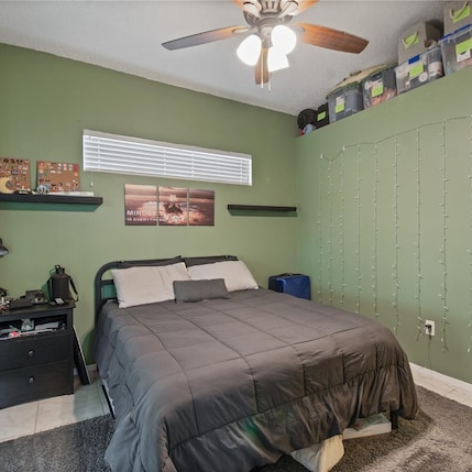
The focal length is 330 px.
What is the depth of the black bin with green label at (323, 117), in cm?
386.5
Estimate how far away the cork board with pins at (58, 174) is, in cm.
283.8
